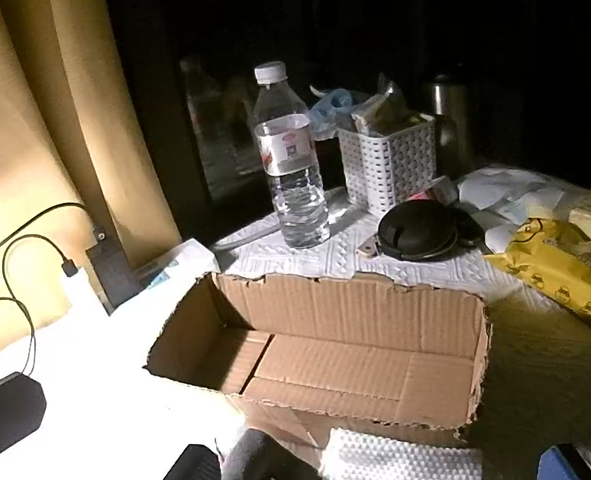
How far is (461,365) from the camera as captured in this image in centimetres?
36.6

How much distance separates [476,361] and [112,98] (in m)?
0.428

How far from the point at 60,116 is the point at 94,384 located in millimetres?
278

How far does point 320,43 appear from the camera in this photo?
63.2cm

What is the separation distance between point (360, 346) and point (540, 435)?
0.580 feet

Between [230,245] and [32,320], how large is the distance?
0.278m

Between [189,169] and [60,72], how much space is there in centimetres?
24.8

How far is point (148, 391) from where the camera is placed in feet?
1.388

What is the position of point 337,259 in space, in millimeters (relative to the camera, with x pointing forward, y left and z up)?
(546, -48, -23)

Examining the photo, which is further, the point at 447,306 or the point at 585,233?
the point at 585,233

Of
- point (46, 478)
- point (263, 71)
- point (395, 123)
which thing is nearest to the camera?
point (46, 478)

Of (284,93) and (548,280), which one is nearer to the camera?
(548,280)

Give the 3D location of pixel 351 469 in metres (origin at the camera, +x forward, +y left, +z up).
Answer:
(0.278, -0.033, -0.149)

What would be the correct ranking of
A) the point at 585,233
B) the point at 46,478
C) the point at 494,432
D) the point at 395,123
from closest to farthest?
1. the point at 494,432
2. the point at 46,478
3. the point at 585,233
4. the point at 395,123

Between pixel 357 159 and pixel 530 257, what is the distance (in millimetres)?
267

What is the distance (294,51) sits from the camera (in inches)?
24.67

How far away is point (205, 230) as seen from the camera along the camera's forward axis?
663 mm

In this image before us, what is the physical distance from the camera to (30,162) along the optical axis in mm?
431

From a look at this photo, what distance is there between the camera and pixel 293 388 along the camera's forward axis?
389 millimetres

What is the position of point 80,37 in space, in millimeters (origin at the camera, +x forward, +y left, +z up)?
(389, 211, 198)

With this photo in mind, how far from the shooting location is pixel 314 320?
0.423m

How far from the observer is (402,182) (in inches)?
22.88
